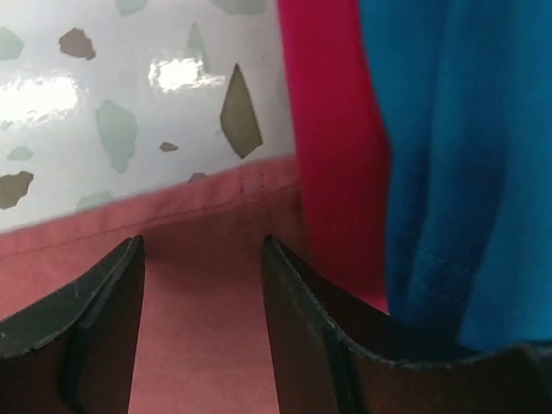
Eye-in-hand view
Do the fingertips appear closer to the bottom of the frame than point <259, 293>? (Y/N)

N

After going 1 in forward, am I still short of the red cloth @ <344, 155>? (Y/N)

N

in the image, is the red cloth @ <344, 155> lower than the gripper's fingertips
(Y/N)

N

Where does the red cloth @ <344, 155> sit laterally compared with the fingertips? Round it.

right 0.04 m

